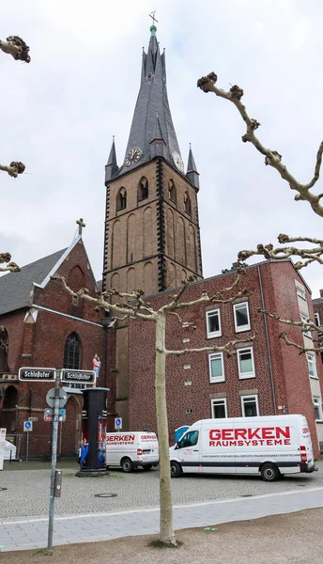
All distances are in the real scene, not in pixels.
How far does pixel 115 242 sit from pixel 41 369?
38882 millimetres

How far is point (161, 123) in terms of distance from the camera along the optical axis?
5222cm

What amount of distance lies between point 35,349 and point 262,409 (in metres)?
15.3

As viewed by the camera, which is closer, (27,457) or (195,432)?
(195,432)

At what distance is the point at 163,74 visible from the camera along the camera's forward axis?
6047cm

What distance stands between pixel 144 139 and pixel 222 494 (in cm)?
4440

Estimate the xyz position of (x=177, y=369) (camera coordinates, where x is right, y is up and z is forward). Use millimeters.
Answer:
(1040, -5557, 28438)

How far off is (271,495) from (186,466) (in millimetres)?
6275

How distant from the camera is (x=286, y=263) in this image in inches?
1093

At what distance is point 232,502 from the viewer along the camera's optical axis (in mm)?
11625

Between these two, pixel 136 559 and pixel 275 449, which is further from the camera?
pixel 275 449

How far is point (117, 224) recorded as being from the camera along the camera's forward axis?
157 ft

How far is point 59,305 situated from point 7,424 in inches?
352

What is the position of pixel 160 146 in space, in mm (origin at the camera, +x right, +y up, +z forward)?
(-149, 14335, 47469)

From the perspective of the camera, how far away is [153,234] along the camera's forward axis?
43.5 m

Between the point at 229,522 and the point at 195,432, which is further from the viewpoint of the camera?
the point at 195,432

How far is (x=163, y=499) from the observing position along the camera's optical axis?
24.2ft

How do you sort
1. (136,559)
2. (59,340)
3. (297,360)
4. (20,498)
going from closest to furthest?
(136,559) < (20,498) < (297,360) < (59,340)

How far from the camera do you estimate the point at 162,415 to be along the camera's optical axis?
319 inches

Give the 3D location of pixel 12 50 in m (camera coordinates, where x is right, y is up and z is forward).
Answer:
(-1.75, 2.72, 5.27)

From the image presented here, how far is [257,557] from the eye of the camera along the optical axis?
6371 millimetres

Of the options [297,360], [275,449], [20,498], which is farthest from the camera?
[297,360]

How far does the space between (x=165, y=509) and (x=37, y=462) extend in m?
21.4
